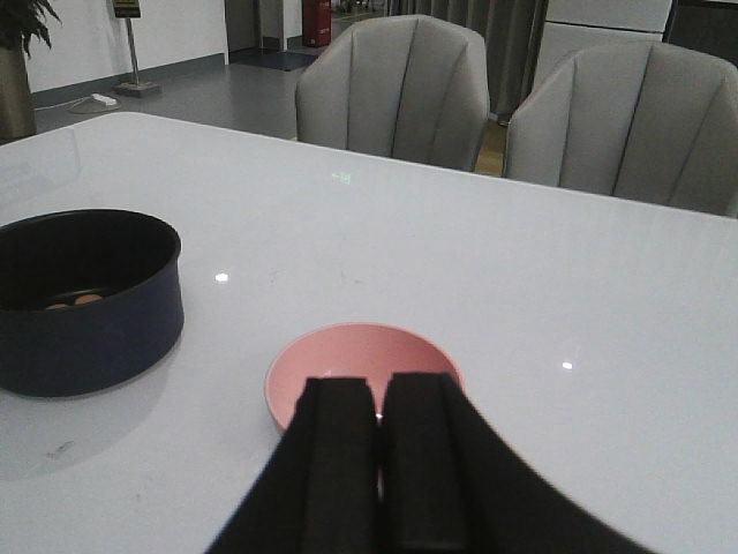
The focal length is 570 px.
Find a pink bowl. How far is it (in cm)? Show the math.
Position in the image: (370, 351)
Endpoints: (266, 384), (446, 354)
Size in the image = √((446 - 266)² + (384 - 354)²) = 182 px
Actual size ≈ 13.0 cm
Depth = focal length · actual size / size in the image = 570 · 13.0 / 182 = 40.7 cm
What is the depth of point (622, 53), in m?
1.17
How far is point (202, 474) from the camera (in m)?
0.38
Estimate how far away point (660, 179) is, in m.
1.16
